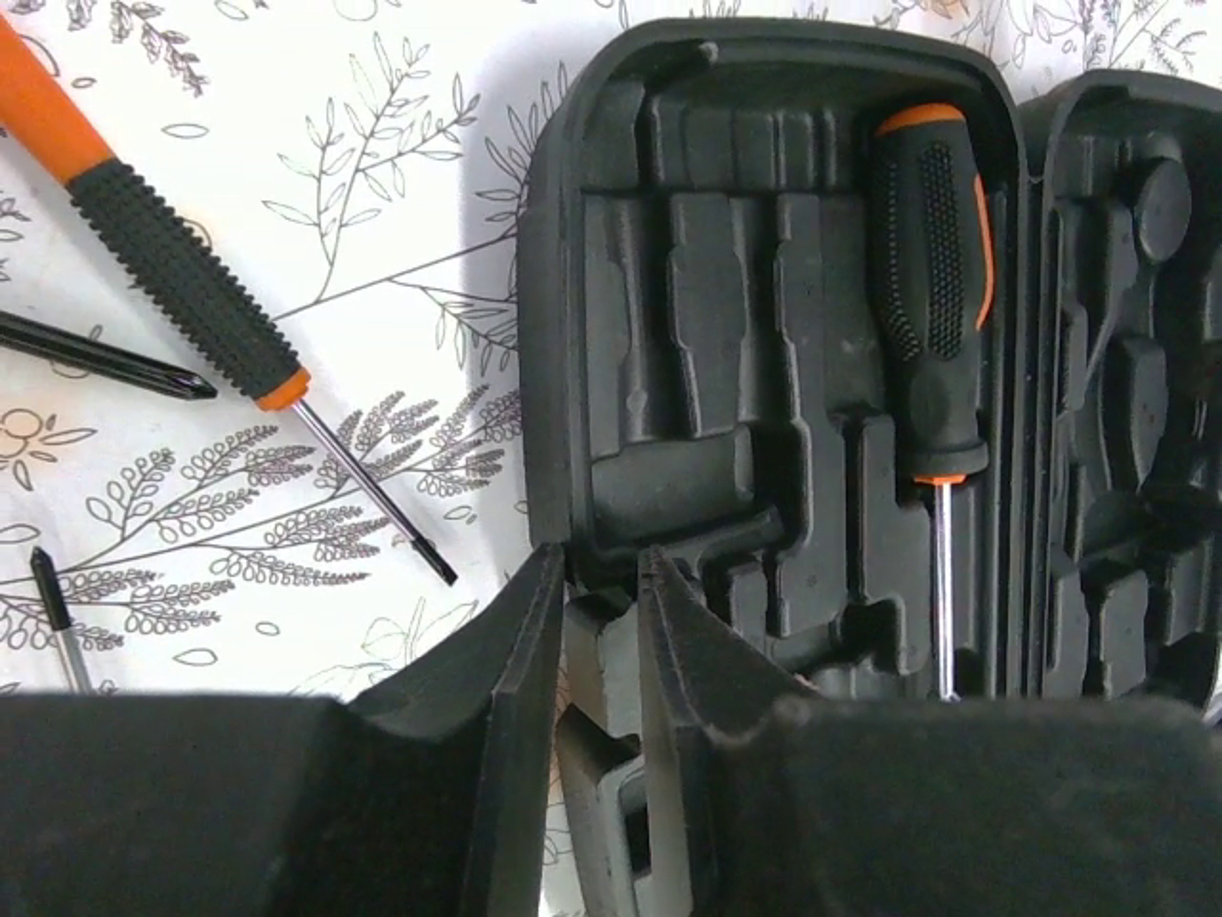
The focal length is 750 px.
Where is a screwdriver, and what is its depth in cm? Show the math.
Pixel: (167, 258)
Edge pixels: (186, 335), (242, 285)
Size in the image = √((242 − 186)² + (335 − 285)²) = 75 px
Physical size ≈ 1.3 cm
Distance = focal length × physical size ÷ size in the image = 750 × 1.3 ÷ 75 = 13.0 cm
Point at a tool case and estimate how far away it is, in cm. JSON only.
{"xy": [707, 419], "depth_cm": 16.3}
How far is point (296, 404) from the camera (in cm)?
14.1
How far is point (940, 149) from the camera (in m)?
0.18
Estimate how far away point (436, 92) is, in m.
0.15
